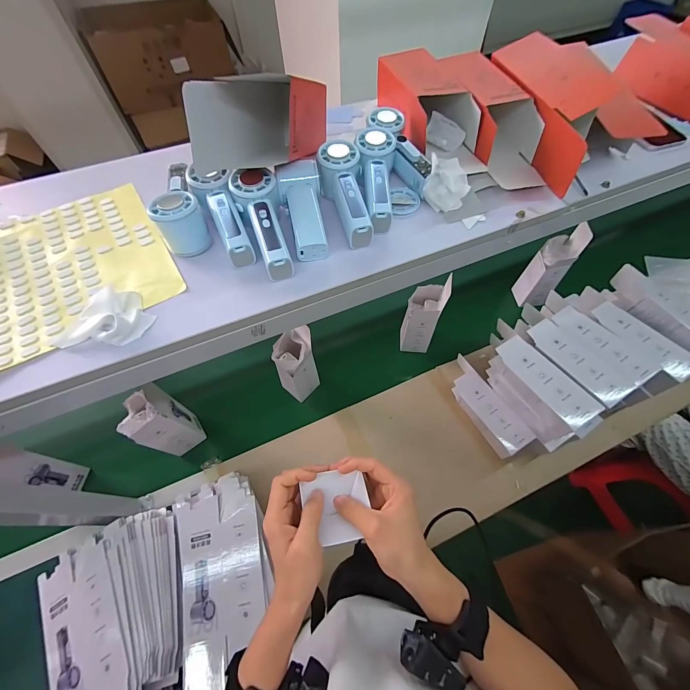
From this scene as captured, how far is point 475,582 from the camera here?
62.0cm

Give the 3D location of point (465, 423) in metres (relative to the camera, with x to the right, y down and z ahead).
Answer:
(0.290, 0.188, 0.757)

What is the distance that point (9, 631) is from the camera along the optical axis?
76.0 cm

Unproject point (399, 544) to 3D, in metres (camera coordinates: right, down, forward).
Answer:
(0.053, 0.197, 0.312)

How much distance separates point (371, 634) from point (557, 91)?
2.375ft

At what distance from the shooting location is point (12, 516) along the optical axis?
1.809 ft

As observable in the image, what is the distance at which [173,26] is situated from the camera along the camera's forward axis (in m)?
1.848

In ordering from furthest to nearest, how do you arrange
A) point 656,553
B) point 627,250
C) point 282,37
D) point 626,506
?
point 282,37, point 626,506, point 627,250, point 656,553

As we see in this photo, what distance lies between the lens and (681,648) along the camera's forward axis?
898 millimetres

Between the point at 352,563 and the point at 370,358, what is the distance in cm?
69.9

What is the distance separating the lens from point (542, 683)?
0.306 meters

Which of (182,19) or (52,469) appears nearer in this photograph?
(52,469)

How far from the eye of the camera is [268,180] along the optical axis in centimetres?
39.8

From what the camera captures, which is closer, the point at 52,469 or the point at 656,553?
the point at 52,469

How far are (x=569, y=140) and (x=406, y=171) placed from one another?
0.207m

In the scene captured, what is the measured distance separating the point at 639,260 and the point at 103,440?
63.49 inches

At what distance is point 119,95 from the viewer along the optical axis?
195.9cm

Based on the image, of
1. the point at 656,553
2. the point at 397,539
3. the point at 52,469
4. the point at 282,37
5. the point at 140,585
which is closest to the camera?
the point at 397,539

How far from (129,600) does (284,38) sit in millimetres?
2003

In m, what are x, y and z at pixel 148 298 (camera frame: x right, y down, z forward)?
(-0.236, -0.055, 0.378)

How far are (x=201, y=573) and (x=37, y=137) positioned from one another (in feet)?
8.864

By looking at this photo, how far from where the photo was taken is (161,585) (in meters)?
0.534

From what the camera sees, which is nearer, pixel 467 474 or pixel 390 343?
pixel 467 474
